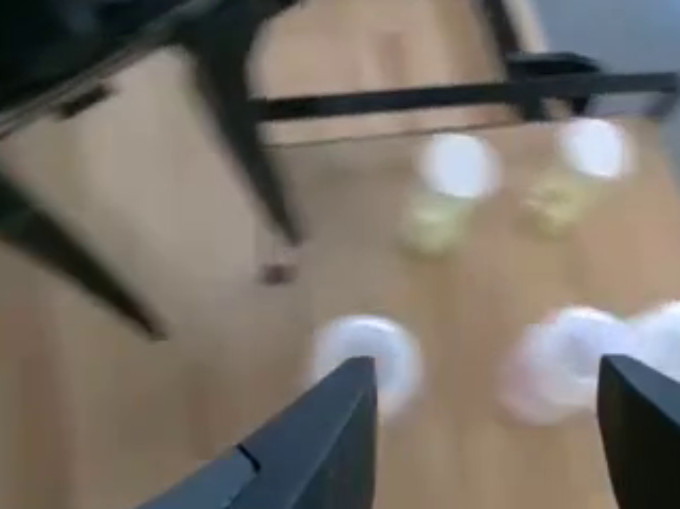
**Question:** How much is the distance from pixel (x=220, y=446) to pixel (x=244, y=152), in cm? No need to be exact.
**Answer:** 21 cm

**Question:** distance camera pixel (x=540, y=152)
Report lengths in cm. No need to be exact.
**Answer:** 33 cm

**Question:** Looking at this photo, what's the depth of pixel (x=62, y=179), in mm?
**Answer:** 454 mm

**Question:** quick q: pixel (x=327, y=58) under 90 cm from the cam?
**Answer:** yes

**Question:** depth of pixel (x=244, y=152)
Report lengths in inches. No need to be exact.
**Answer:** 10 in

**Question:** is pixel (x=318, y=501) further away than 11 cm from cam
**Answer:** no

